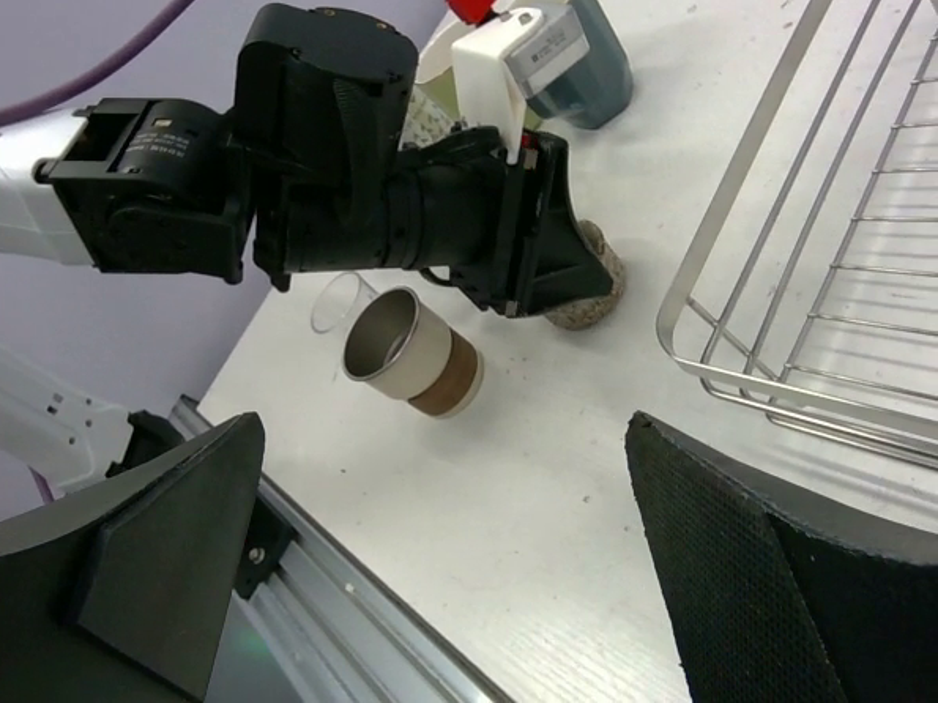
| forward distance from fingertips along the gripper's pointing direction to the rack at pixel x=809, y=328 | 131 mm. |
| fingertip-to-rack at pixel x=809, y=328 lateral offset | 195 mm right. |
